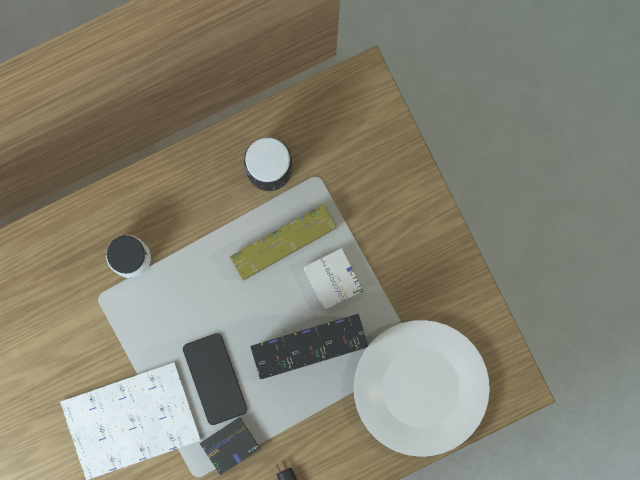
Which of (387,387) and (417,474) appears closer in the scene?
(387,387)

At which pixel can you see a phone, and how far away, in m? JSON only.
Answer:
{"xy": [214, 379], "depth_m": 3.123}

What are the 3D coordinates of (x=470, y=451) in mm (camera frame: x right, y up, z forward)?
(351, -493, 3988)

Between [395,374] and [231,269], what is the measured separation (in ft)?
1.17

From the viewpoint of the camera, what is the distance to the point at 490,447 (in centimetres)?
398.9

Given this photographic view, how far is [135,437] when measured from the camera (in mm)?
3110

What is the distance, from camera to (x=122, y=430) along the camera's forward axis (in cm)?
311.1

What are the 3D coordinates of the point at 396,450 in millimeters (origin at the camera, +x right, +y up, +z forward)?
(139, -382, 3099)

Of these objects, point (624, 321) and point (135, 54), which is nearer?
point (135, 54)

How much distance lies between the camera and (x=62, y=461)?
3.12 m

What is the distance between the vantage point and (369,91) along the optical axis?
318.1cm

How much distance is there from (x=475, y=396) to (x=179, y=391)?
1.771 ft

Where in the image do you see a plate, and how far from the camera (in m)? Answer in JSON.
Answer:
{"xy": [421, 388], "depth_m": 3.127}

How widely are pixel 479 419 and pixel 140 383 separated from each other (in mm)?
621

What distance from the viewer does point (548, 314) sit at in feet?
13.18

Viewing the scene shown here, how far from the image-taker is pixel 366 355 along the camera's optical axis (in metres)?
3.12

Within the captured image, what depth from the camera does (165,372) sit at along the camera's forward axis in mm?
3120

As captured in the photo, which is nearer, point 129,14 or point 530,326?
point 129,14

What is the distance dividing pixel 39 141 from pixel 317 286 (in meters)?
0.69
